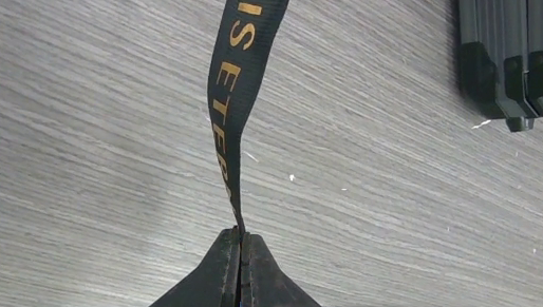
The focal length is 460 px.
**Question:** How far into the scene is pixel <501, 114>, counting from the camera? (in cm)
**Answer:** 29.3 cm

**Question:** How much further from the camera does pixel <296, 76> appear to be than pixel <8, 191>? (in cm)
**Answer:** 6.7 cm

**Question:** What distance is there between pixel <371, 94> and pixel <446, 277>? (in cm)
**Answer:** 13.9 cm

